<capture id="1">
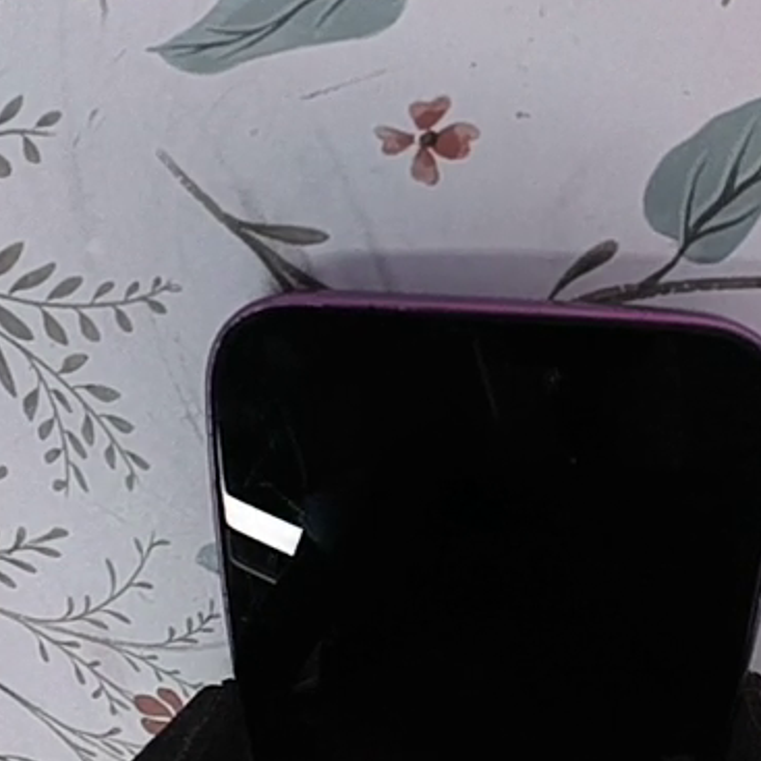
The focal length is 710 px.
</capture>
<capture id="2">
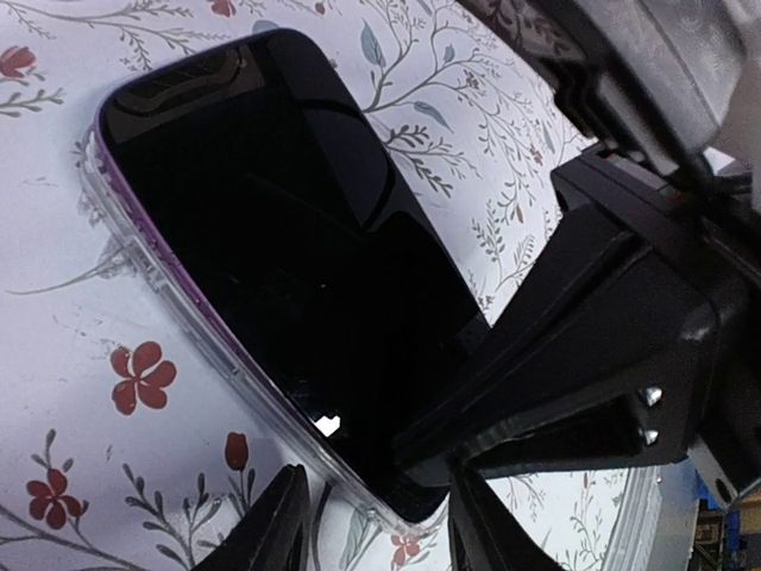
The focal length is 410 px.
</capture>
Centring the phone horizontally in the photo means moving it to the right.
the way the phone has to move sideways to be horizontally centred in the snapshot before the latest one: left.
